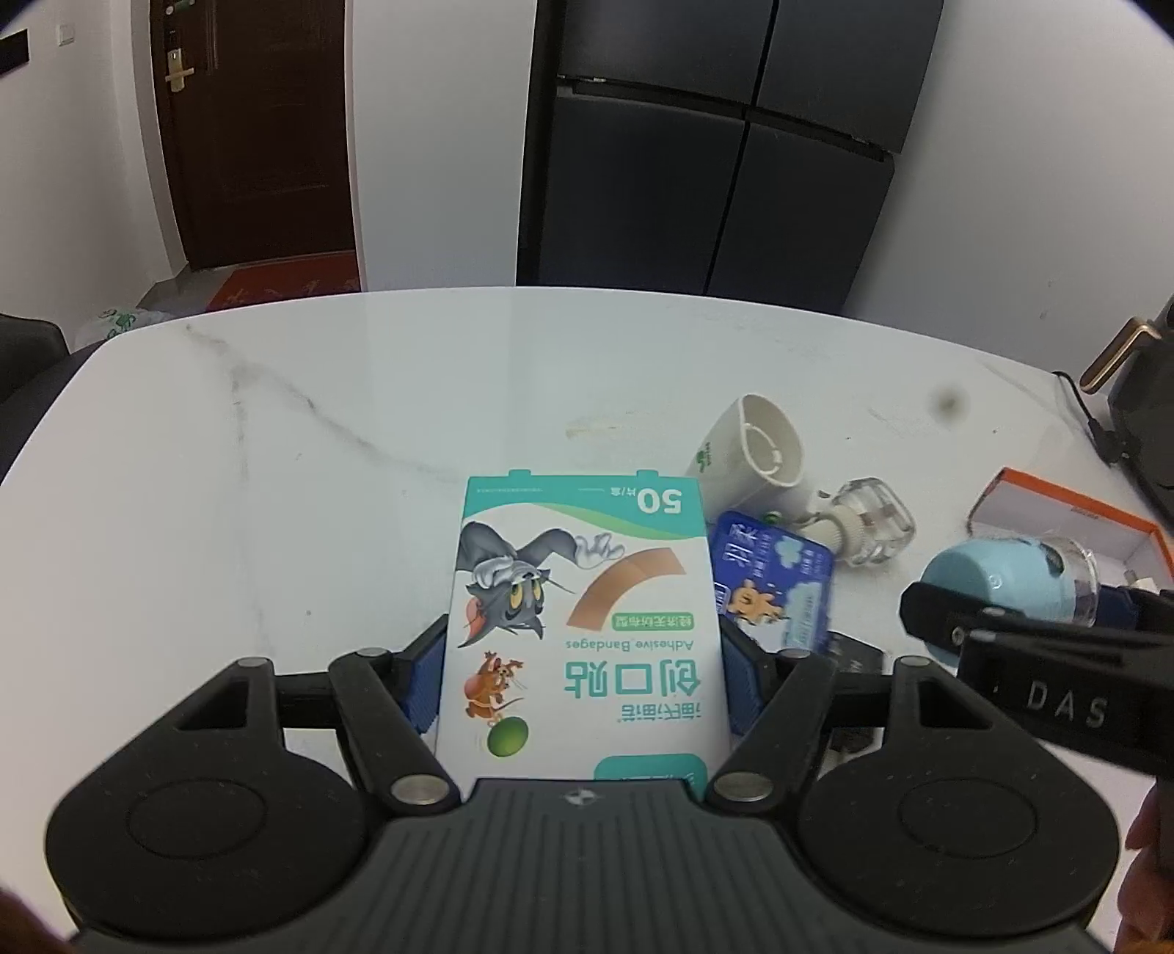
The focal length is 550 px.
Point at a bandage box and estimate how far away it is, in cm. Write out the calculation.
Location: (583, 624)
Edges: (447, 633), (717, 633)
Size in the image = 717 - 447 = 270 px
True size ~ 6.5 cm
Distance from the camera = focal length * true size / size in the image = 550 * 6.5 / 270 = 13.2 cm
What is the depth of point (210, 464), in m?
0.257
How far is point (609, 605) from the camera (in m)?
0.130
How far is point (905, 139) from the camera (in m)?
0.945
